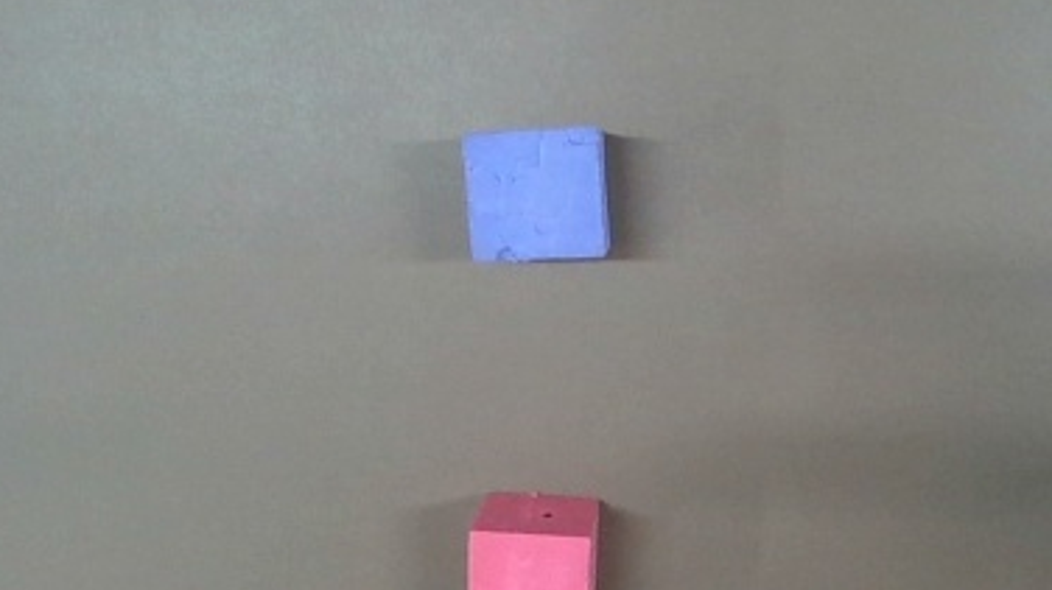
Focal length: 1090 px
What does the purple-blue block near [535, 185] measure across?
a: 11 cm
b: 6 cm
b

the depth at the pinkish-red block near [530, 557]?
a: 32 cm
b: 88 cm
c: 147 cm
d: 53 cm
d

